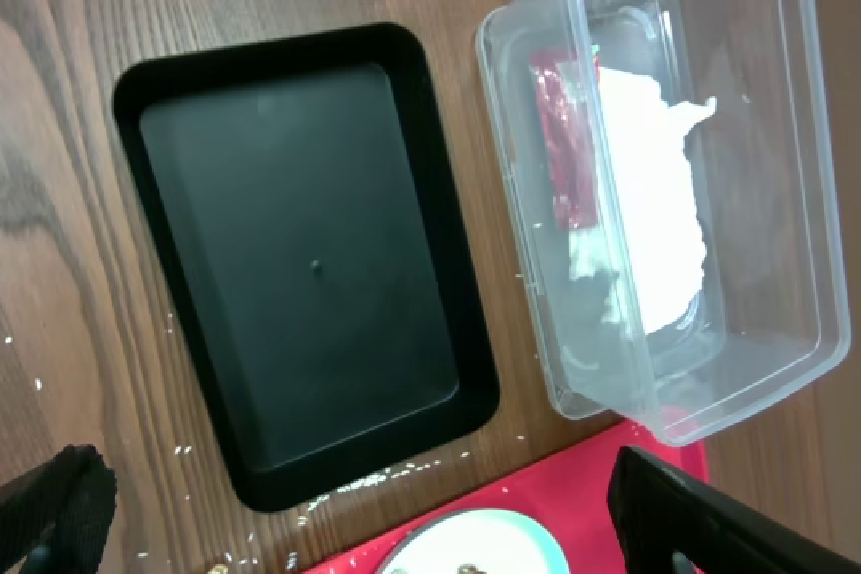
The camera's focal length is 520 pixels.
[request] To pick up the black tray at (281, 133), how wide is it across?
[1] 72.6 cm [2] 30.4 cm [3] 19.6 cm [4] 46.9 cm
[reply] [3]
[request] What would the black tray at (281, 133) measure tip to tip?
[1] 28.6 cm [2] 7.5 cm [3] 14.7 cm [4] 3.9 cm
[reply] [1]
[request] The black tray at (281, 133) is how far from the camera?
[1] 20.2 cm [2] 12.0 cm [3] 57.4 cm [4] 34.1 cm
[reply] [4]
